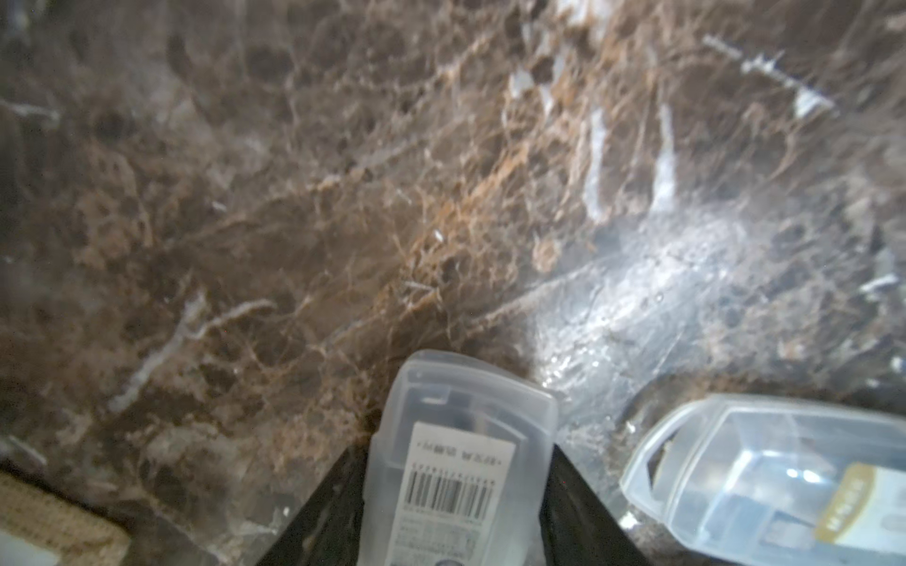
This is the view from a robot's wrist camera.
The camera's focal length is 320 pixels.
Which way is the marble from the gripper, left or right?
Right
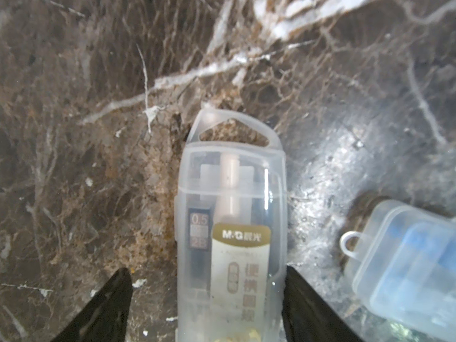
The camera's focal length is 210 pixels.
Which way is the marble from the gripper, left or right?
Left
